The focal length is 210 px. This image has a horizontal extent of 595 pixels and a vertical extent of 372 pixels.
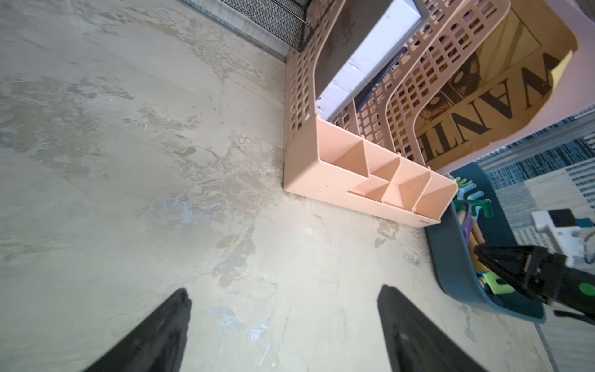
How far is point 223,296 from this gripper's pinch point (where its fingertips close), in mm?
161

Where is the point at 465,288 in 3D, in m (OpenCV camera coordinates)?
(0.318, 0.180, 0.373)

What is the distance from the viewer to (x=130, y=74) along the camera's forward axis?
0.282 metres

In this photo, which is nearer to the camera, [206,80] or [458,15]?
[206,80]

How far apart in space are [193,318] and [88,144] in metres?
0.205

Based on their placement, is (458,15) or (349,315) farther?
(458,15)

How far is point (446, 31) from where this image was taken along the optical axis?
40.3 cm

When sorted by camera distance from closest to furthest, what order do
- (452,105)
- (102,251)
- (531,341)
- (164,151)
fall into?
(102,251)
(164,151)
(452,105)
(531,341)

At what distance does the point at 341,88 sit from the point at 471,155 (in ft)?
0.772

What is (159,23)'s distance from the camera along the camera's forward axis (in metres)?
0.344

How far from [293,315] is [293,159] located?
0.624 feet

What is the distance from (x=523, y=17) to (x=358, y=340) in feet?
1.641

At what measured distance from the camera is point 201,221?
0.246 meters

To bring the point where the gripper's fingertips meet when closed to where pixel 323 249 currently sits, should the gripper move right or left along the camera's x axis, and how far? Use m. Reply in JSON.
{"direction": "right", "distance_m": 0.051}

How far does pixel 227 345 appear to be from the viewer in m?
0.209

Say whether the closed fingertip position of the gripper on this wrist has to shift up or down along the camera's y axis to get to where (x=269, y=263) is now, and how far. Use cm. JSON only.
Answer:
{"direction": "down", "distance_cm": 4.8}

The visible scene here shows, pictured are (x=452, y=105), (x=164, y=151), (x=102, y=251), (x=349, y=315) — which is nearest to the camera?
(x=102, y=251)

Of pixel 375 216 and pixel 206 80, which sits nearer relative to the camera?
pixel 206 80

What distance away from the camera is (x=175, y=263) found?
21.6 cm

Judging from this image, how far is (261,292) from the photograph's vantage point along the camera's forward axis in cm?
24.4

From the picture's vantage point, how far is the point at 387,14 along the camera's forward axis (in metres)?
0.237

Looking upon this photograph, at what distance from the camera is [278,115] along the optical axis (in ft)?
1.257

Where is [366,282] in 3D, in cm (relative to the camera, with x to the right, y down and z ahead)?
(12.0, 14.6, 32.0)

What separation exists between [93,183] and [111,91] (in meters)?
0.120

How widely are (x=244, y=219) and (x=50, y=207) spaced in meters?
0.182

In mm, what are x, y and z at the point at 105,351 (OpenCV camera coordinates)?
(-150, 131, 170)

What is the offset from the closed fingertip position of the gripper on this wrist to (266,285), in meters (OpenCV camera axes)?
(-0.027, 0.068, 0.155)
